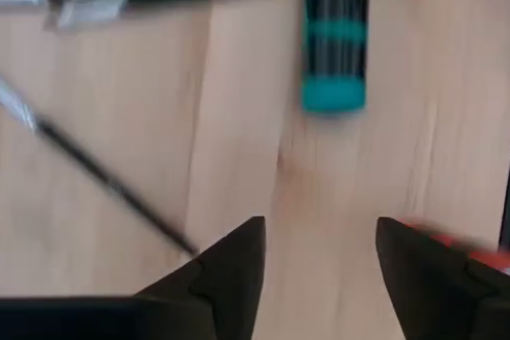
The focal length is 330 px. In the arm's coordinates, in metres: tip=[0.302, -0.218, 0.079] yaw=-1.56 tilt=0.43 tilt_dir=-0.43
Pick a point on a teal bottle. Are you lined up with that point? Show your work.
Teal bottle: at (335, 41)
Spot straight below the gripper: (283, 215)
Offset right in the image ≈ 0.019 m
Offset up in the image ≈ 0.085 m
Image right, in the arm's axes = (cos(yaw), sin(yaw)) = (cos(-1.56), sin(-1.56)) = (0.011, -1.000)
Image up, in the arm's axes = (-sin(yaw), cos(yaw)) = (1.000, 0.011)
Move = offset right * image right + offset up * image up = 0.019 * (0.011, -1.000) + 0.085 * (1.000, 0.011) = (0.085, -0.018) m
Goal = tip + move = (0.302, -0.218) + (0.085, -0.018) = (0.387, -0.236) m
Length of the move = sqrt(0.085^2 + (-0.018)^2) = 0.087 m
Lined up (within 0.02 m)? 0.087 >= 0.02, so no
